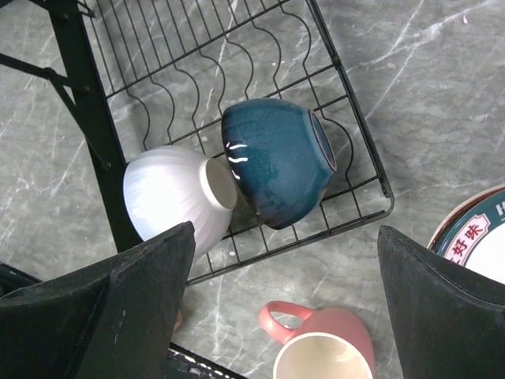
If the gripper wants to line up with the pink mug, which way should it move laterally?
right

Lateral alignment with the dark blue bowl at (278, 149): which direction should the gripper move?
left

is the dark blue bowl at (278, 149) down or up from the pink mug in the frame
up

